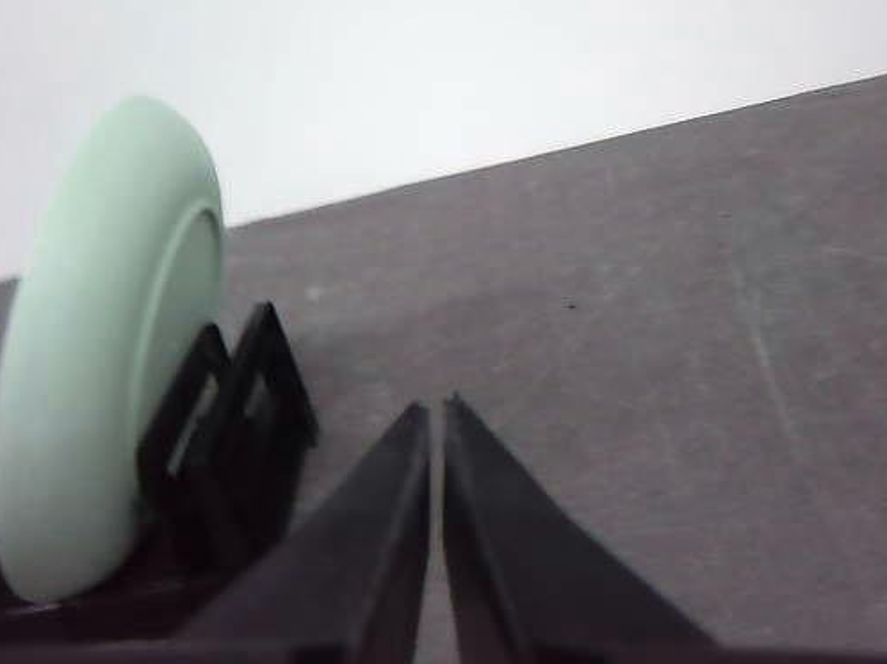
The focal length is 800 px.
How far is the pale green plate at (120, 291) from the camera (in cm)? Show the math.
Actual size ≈ 17.4 cm
Edges: (16, 590), (179, 119)
Size in pixels = √((179 − 16)² + (590 − 119)²) = 498 px
Distance from the camera = focal length × actual size / size in pixels = 800 × 17.4 / 498 = 28.0 cm
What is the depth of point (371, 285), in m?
0.563
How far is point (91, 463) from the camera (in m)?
0.257
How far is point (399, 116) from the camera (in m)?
0.709
